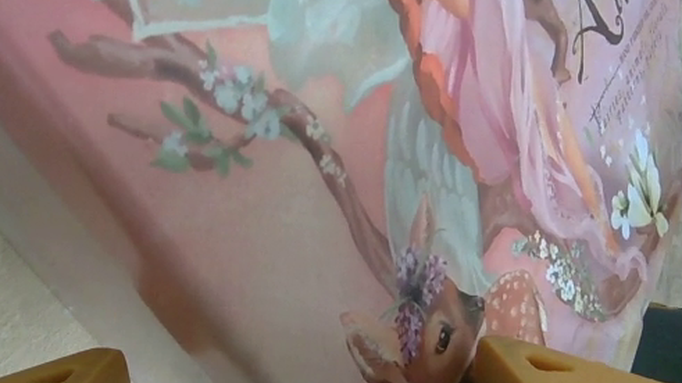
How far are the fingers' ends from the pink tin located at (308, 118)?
4.7 centimetres
